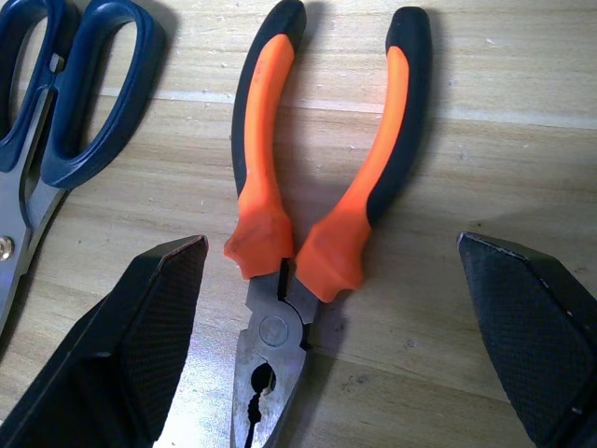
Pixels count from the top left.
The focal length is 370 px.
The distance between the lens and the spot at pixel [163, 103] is 0.148 metres.
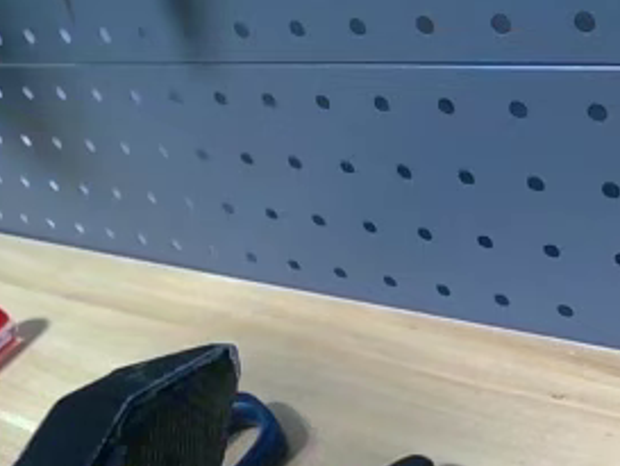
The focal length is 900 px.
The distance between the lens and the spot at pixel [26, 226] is 0.504 metres.
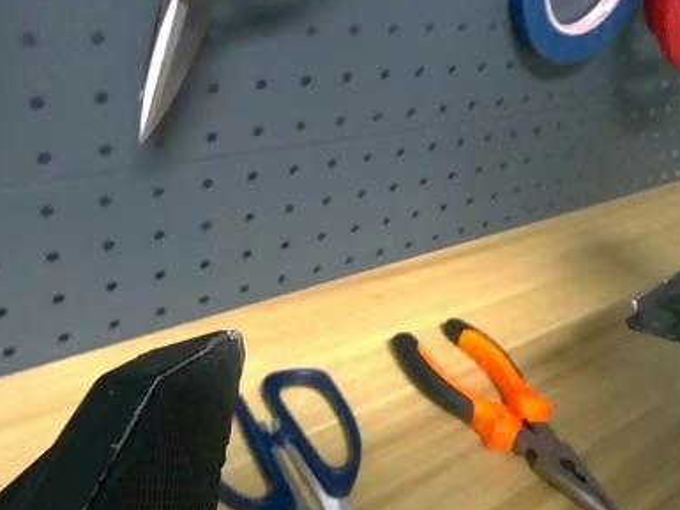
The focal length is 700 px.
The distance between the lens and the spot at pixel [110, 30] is 0.287 metres.
